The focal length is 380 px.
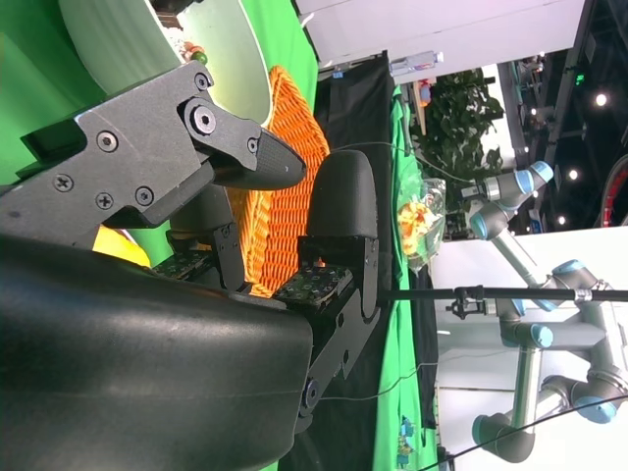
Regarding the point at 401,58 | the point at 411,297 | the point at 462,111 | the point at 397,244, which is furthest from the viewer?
the point at 462,111

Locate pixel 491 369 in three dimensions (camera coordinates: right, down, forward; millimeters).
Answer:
(784, 615, 1722)

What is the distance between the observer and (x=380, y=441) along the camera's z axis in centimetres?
78.1

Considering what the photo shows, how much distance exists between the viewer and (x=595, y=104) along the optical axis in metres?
4.26

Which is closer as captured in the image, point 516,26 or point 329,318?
point 329,318

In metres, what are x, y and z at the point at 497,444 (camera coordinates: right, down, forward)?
(0.589, 0.693, 1.240)

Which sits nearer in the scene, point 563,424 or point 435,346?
point 435,346

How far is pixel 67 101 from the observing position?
282 mm

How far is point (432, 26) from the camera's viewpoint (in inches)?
90.54

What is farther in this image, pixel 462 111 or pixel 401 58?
pixel 462 111

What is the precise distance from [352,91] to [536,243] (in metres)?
1.19

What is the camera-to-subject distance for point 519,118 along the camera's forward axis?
15.629 feet

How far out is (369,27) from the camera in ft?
7.66

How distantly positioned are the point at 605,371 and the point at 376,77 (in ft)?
4.31

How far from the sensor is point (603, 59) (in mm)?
3887

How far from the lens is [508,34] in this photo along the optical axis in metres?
2.31

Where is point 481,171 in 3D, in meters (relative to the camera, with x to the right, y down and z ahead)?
(1.676, -0.652, 3.917)

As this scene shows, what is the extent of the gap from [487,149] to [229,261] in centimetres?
435.2

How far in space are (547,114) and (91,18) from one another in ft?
18.05

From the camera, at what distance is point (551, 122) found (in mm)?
4675

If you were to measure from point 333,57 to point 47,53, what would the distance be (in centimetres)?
252.7

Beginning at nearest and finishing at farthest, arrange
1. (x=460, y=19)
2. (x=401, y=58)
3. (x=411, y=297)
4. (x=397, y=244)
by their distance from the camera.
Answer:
(x=411, y=297), (x=397, y=244), (x=401, y=58), (x=460, y=19)

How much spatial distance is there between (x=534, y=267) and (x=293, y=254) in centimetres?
133.4
